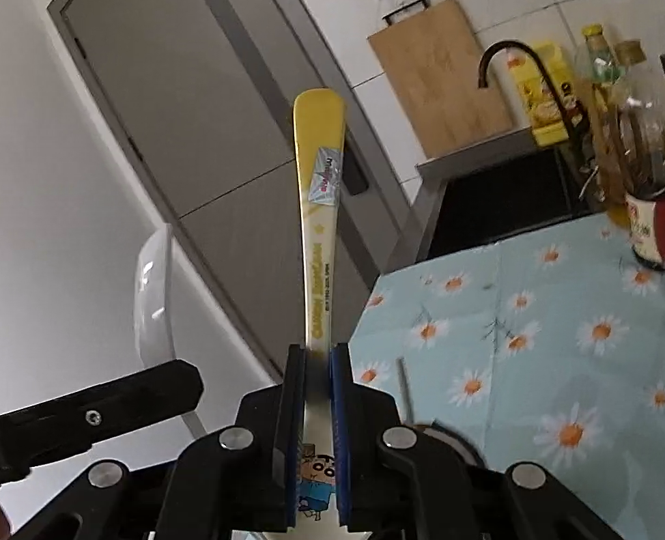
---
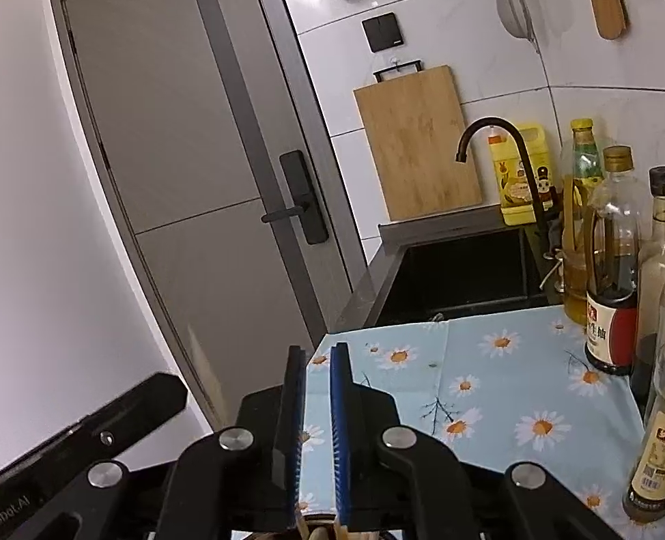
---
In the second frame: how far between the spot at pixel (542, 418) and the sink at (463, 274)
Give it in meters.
about 0.661 meters
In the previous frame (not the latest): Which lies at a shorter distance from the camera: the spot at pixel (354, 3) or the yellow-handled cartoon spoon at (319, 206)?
the yellow-handled cartoon spoon at (319, 206)
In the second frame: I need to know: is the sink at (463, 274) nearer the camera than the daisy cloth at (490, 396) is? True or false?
false
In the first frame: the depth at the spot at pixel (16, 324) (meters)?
about 1.026 meters
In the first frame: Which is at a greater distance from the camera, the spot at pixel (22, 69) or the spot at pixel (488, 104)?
the spot at pixel (22, 69)
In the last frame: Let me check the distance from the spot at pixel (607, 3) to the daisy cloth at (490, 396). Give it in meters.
about 0.491 meters
